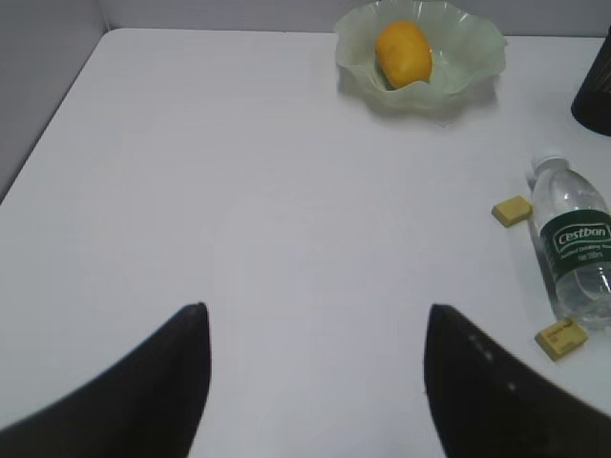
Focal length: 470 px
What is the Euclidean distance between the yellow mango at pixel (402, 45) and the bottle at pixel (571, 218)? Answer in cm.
It's about 28.9 cm.
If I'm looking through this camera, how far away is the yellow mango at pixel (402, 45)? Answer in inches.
Close to 22.2 in.
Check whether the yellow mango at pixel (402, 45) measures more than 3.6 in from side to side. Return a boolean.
False
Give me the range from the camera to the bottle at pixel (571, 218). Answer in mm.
The bottle at pixel (571, 218) sits about 387 mm away.
